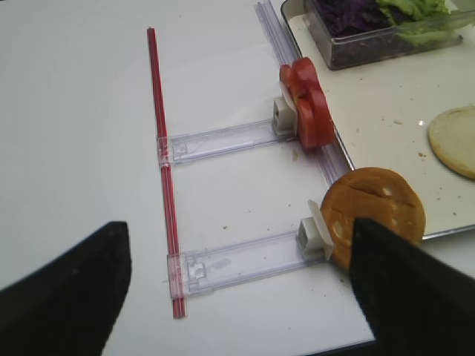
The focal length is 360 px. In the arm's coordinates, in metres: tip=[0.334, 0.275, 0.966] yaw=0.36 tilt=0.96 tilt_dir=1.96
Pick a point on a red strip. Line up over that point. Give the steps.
Red strip: pixel (167, 182)
Where the gripper would land: (249, 335)
Gap right in the picture ≈ -0.076 m
Gap up in the picture ≈ 0.135 m
Picture right, in the arm's axes = (cos(yaw), sin(yaw)) = (cos(0.36), sin(0.36)) = (0.936, 0.352)
Picture up, in the arm's axes = (-sin(yaw), cos(yaw)) = (-0.352, 0.936)
Move = gap right · picture right + gap up · picture up = -0.076 · (0.936, 0.352) + 0.135 · (-0.352, 0.936) = (-0.119, 0.100) m
Target = tip + move = (0.334, 0.275) + (-0.119, 0.100) = (0.215, 0.375) m
Distance to move = √((-0.119)² + 0.100²) = 0.155 m
Lined up before moving (within 0.02 m)? 0.155 ≥ 0.02, so no
